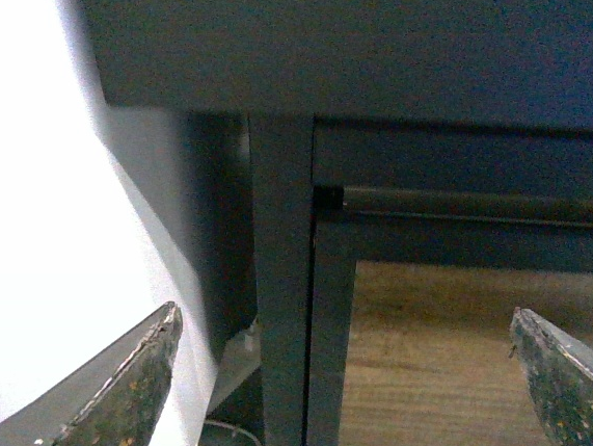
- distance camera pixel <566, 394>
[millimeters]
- 79 mm
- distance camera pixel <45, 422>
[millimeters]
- 63 mm
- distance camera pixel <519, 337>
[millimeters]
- 96 mm
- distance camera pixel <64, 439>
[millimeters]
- 61 mm
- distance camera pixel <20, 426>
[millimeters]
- 62 mm
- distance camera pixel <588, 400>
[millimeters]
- 74 mm
